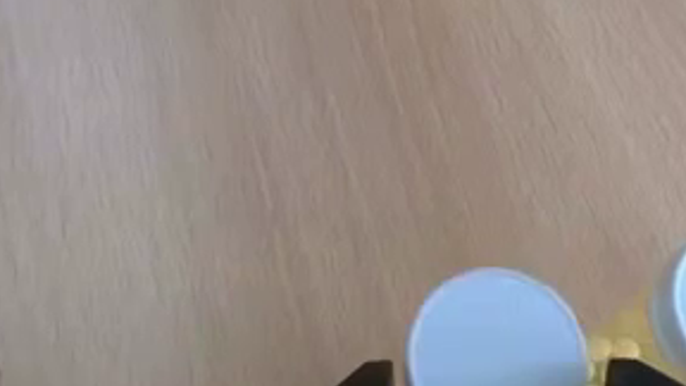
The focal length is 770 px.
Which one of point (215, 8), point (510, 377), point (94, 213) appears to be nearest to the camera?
point (510, 377)

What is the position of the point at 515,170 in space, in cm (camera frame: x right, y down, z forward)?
(4.1, -0.5, 18.0)

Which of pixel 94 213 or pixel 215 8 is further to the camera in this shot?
pixel 215 8

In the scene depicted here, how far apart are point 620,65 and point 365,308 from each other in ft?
0.303

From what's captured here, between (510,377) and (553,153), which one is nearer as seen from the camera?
(510,377)

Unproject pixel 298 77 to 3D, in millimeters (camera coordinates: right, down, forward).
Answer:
(-10, -27, 187)

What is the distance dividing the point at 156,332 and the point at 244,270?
0.071 feet

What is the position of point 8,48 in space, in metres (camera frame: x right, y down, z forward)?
(-0.074, -0.032, 0.186)

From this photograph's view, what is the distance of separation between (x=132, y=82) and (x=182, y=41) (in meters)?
0.015

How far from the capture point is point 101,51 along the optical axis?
187mm

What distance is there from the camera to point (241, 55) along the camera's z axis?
18.8 cm

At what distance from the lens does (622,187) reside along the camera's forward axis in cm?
18.0

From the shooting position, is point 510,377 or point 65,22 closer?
point 510,377

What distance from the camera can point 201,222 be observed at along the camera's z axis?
0.562 feet

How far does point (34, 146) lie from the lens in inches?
6.95

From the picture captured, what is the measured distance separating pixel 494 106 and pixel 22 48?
0.109 meters

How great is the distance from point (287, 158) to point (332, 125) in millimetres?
13

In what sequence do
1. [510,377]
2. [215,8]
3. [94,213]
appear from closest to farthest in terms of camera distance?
[510,377]
[94,213]
[215,8]

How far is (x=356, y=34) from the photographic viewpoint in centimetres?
19.3

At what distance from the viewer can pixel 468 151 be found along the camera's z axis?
0.182m

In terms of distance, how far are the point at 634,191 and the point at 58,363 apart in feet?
0.436

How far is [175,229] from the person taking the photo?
0.559ft

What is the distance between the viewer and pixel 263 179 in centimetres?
17.6
